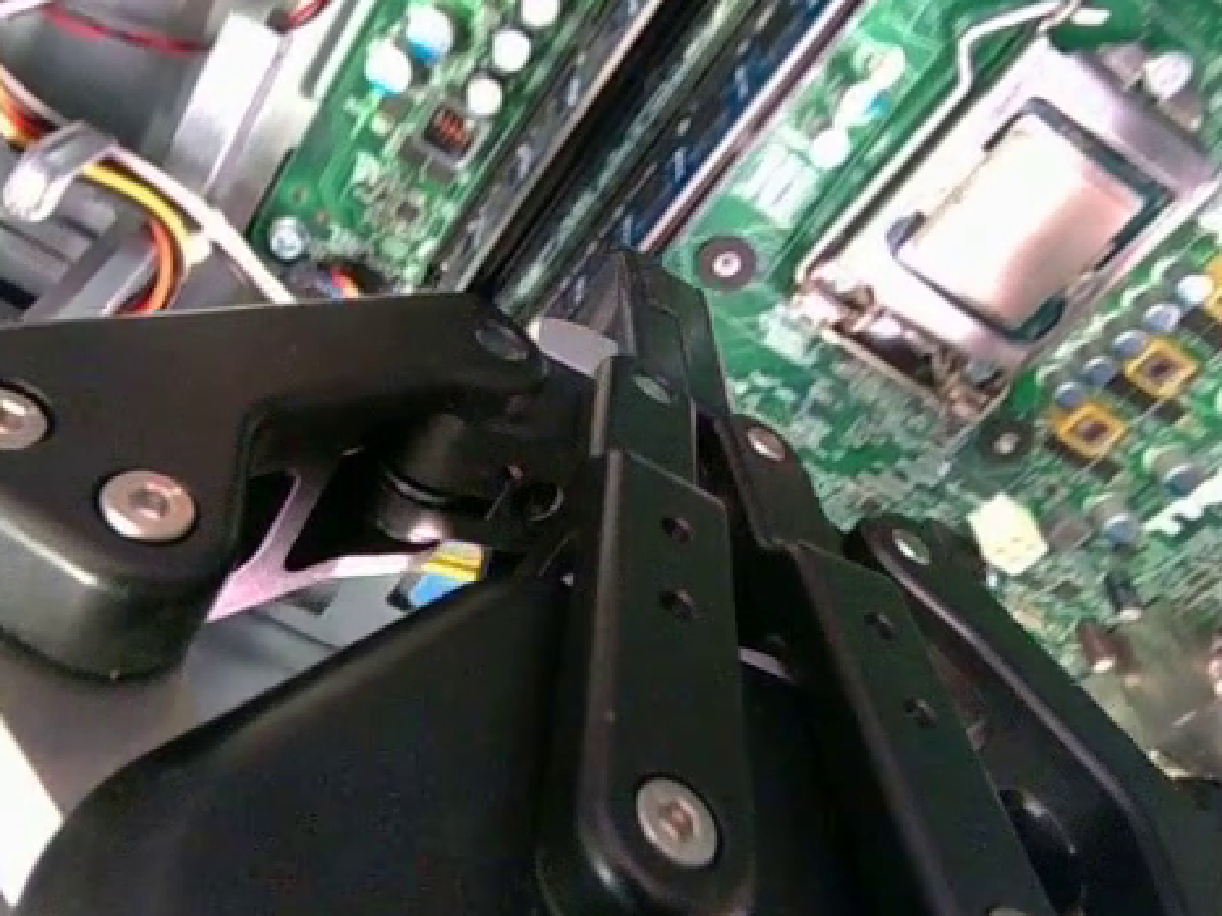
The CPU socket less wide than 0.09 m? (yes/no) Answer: Yes
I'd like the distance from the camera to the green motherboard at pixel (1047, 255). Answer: 0.190 m
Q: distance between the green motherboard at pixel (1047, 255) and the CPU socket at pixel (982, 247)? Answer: 0.012 m
